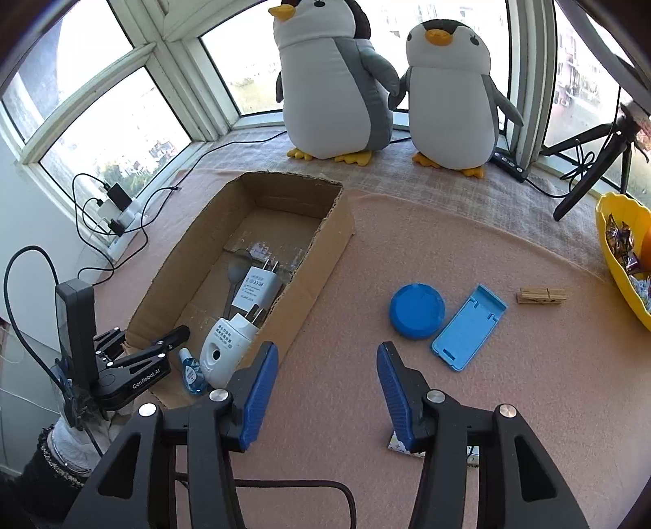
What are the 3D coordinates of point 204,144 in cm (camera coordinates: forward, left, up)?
(57.3, 34.5, 39.1)

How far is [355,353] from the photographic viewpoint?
0.213 metres

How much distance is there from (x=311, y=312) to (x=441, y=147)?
0.853ft

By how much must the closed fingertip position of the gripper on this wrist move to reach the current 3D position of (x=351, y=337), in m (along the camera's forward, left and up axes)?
(0.092, -0.021, -0.012)

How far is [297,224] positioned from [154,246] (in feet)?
0.995

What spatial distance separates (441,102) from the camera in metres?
0.214

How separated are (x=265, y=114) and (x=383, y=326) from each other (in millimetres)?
585

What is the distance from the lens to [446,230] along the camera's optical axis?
24.8cm

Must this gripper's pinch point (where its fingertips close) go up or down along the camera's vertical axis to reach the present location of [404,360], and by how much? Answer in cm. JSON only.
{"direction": "down", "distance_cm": 2.9}

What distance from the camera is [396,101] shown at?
0.869 feet

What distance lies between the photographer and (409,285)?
0.217 m

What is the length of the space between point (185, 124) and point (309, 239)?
58.7 centimetres

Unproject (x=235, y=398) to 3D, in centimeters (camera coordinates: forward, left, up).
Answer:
(7.5, 3.1, -3.9)

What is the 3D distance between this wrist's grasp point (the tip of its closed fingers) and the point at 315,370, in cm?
9.5

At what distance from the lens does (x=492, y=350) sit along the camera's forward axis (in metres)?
0.178

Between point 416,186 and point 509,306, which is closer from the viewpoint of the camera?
point 509,306

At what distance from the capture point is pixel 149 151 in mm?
477

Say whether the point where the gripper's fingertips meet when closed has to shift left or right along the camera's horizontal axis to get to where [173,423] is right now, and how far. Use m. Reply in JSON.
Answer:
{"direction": "left", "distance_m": 0.051}

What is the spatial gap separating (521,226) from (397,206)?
0.519ft

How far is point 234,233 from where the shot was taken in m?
0.320

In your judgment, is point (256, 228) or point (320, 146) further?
point (320, 146)

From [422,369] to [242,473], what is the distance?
19.3 centimetres

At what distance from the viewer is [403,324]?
201mm

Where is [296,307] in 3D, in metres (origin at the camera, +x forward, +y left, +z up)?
(0.212, 0.025, -0.021)

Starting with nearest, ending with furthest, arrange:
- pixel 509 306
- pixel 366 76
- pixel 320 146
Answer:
pixel 509 306
pixel 366 76
pixel 320 146

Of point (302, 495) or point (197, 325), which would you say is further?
point (197, 325)

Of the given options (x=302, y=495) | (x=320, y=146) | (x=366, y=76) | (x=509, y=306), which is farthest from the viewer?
(x=320, y=146)
